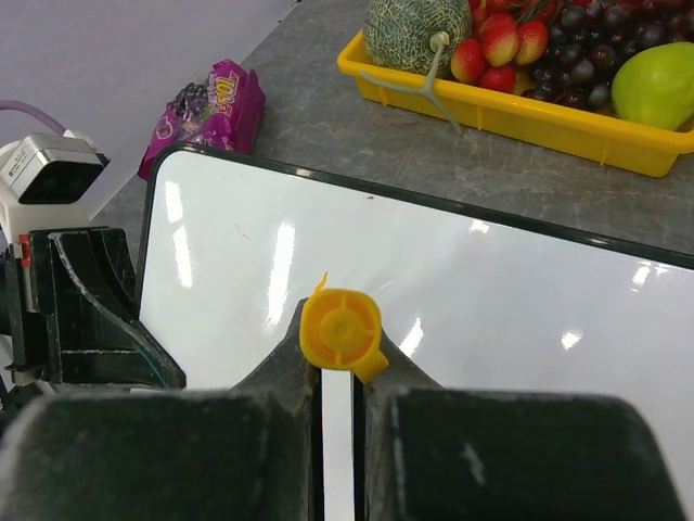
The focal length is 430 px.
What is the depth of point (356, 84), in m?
0.566
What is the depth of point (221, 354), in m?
0.256
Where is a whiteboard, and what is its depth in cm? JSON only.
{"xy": [497, 306], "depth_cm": 19.5}
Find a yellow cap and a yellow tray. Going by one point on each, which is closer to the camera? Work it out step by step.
Yellow cap: at (341, 319), depth ≈ 8.5 cm
Yellow tray: at (634, 147), depth ≈ 35.5 cm
Compare the depths: 8.5 < 35.5
Answer: yellow cap
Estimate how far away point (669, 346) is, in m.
0.171
